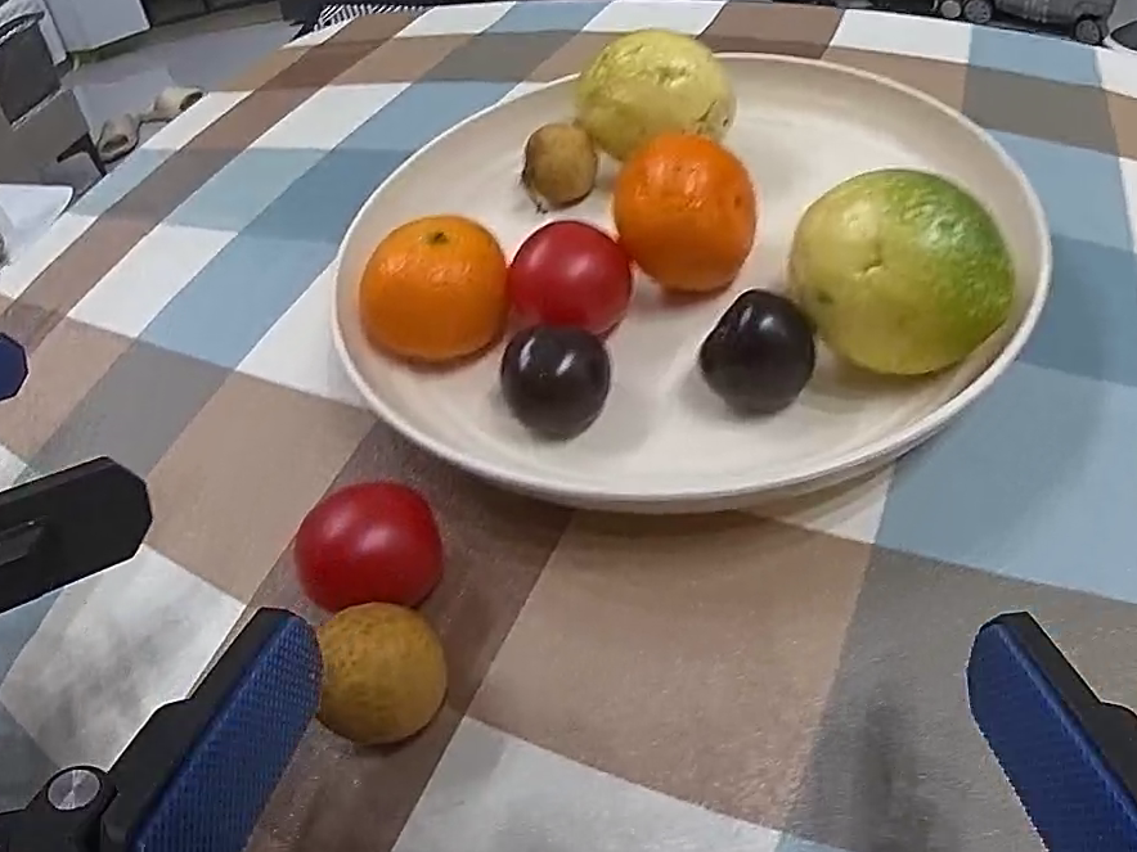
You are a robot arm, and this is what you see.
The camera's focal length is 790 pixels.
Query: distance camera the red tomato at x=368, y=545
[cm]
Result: 15.5 cm
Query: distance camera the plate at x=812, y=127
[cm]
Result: 27.6 cm
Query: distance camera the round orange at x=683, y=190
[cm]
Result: 20.1 cm
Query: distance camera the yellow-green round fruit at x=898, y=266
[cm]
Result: 16.3 cm
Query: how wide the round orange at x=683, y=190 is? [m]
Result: 0.039 m
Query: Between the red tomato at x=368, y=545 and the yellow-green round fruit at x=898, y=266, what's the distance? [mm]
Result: 127 mm
